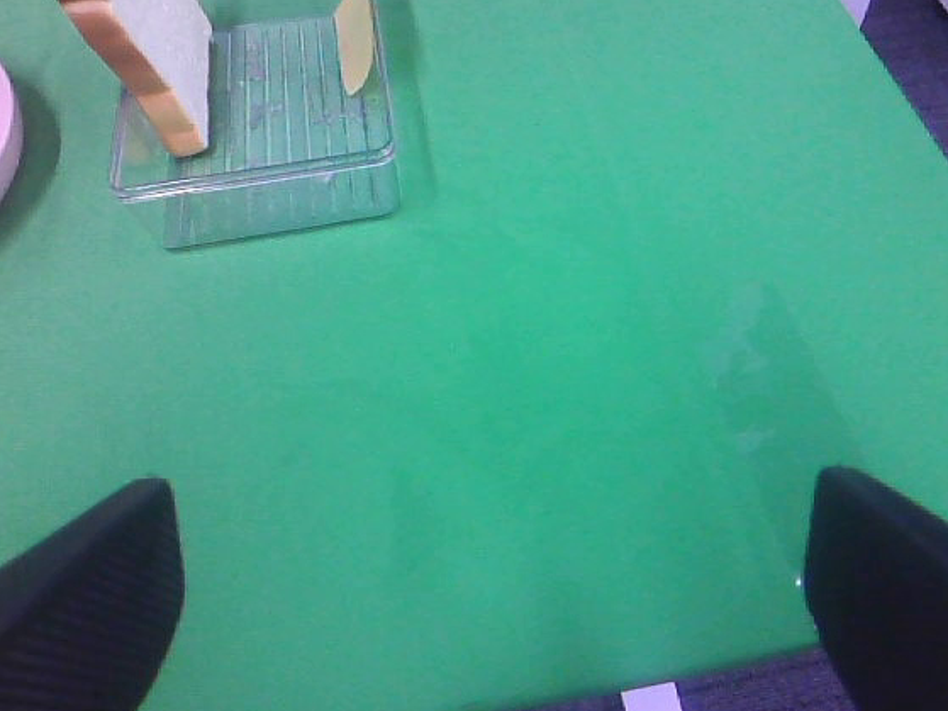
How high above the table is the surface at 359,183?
23 mm

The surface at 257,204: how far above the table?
21 mm

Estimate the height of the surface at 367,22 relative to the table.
34 mm

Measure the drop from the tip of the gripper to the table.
206 mm

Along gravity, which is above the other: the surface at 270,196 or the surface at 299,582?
The surface at 270,196

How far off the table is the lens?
323 mm

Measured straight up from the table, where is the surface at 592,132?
0 mm

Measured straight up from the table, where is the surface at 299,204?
17 mm

